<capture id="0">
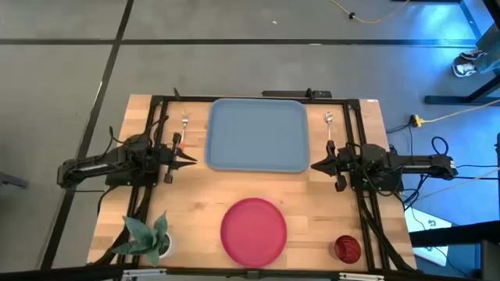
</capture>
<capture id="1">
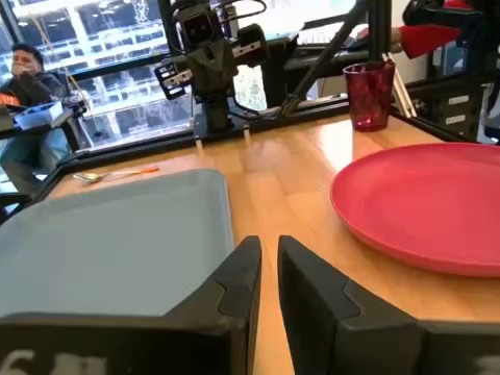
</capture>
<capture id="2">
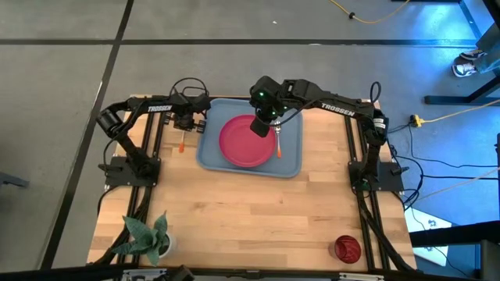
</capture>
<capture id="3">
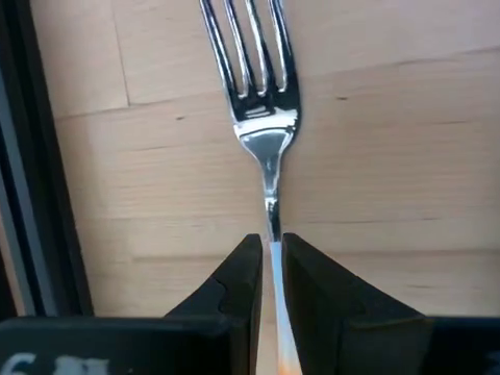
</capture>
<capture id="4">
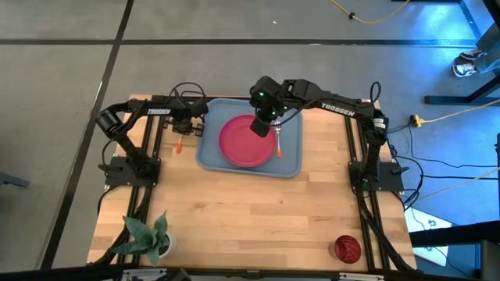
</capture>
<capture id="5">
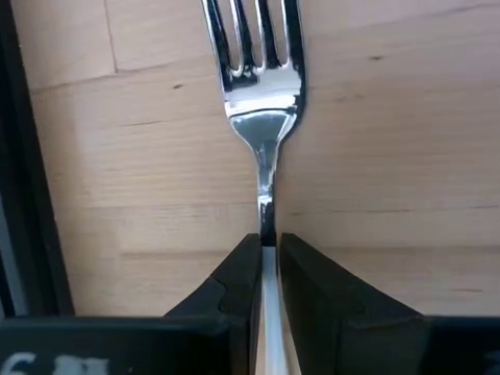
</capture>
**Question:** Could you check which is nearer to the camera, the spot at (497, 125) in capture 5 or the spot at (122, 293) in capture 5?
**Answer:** The spot at (497, 125) in capture 5

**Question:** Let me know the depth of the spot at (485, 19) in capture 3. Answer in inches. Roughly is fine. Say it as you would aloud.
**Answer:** Four inches

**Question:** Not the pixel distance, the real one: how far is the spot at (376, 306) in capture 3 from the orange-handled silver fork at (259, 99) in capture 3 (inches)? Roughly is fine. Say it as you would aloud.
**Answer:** Three inches

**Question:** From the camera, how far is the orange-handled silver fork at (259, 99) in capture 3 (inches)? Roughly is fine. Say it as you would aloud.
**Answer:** Five inches

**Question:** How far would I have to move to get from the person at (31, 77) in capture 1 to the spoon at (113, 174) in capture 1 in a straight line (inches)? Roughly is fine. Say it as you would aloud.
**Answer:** Seventy-two inches

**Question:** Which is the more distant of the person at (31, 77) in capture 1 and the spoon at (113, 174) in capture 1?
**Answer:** The person

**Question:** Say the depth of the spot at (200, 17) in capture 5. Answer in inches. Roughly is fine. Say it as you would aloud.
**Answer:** Four inches

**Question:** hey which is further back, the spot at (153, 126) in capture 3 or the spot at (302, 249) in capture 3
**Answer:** The spot at (153, 126) in capture 3

